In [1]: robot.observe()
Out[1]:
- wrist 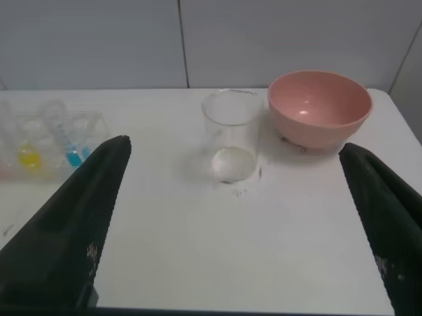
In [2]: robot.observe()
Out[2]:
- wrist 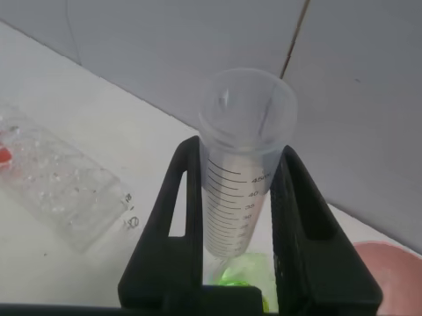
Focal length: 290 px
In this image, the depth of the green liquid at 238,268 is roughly 35.4cm.
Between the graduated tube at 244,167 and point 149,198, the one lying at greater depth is point 149,198.
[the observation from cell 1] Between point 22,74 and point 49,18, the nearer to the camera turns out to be point 49,18.
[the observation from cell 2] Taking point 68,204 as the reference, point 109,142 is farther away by 8.5cm.
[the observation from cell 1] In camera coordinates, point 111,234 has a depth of 35.8cm.
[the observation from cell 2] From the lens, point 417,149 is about 30.0cm away.
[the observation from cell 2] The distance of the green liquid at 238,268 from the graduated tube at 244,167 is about 28.4cm.
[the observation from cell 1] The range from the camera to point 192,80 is 57.3cm.
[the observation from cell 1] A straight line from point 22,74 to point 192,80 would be 35.5cm long.
